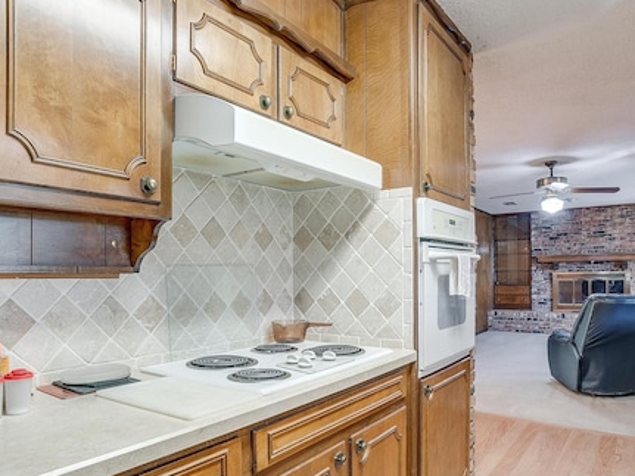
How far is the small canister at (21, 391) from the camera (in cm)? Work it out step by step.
Edges: (18, 367), (18, 414)
Real size ≈ 11.2 cm
Size in the image = 414 - 367 = 47 px
Focal length ≈ 470 px
Distance from the camera = focal length * real size / size in the image = 470 * 11.2 / 47 = 112.0 cm
